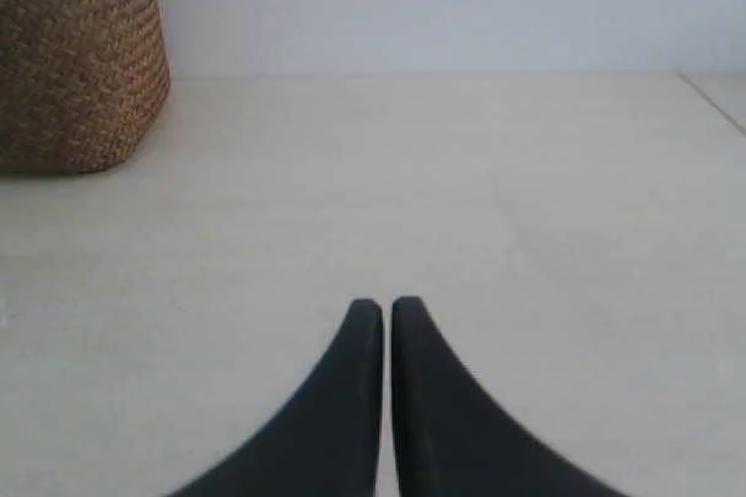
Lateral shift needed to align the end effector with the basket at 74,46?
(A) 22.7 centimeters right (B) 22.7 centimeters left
(B)
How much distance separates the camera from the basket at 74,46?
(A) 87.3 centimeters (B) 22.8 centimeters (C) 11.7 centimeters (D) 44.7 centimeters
(D)
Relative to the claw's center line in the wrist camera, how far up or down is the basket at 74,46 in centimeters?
0.7 centimeters up
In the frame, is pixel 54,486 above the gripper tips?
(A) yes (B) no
(B)
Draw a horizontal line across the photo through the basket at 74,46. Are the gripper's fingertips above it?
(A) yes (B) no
(B)
